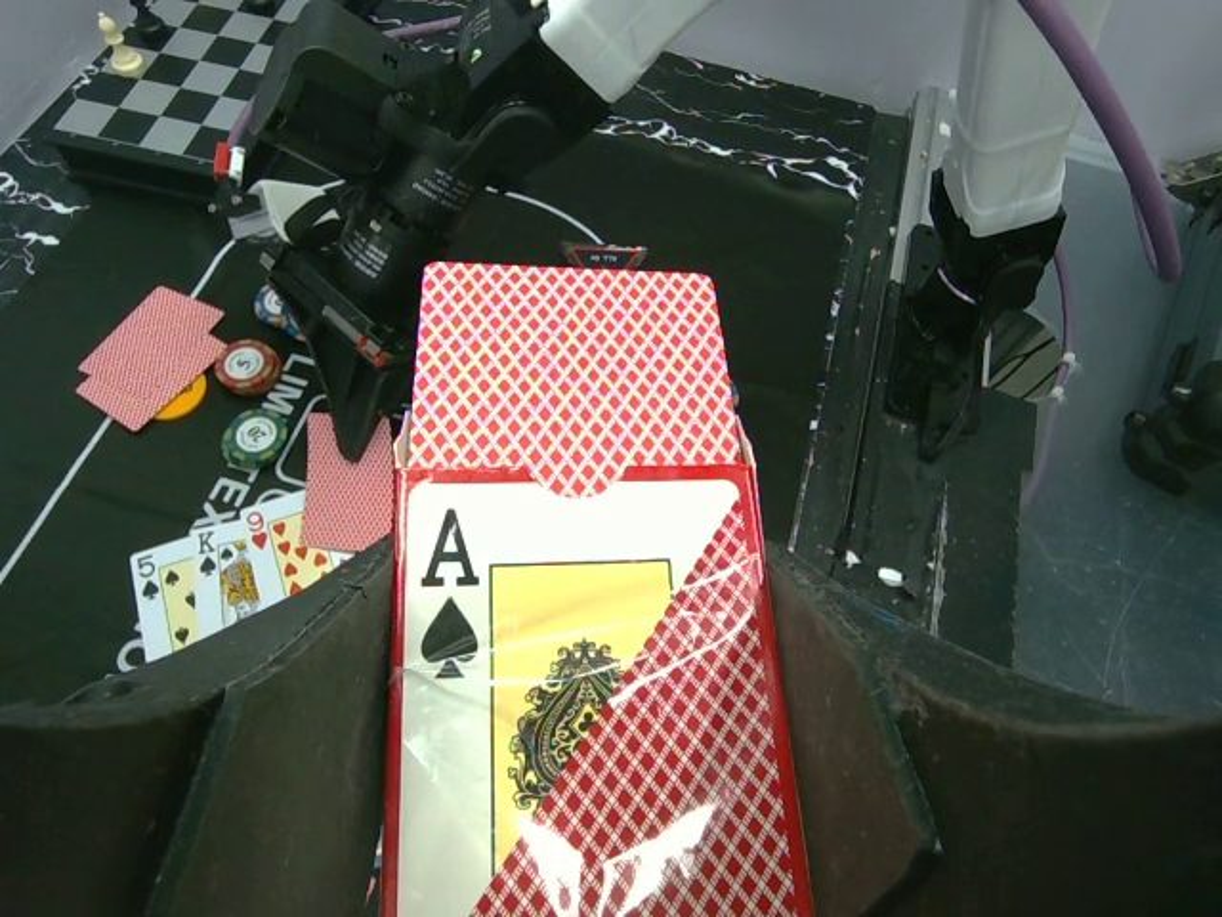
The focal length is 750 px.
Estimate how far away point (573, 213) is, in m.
0.63
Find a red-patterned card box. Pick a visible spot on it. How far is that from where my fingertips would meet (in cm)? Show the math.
Where the fingertips would meet: at (587, 555), depth ≈ 14.9 cm
Red-patterned card box: at (592, 763), depth ≈ 11.3 cm
Forward = object depth − fingertip depth = 11.3 − 14.9 = -3.6 cm
Right of the fingertips ≈ 0.1 cm
Down from the fingertips ≈ 2.7 cm
Straight-line distance = √(forward² + right² + down²) = √((-3.6)² + 0.1² + 2.7²) = 4.5 cm
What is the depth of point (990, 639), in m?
0.49
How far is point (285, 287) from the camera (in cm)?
43.7
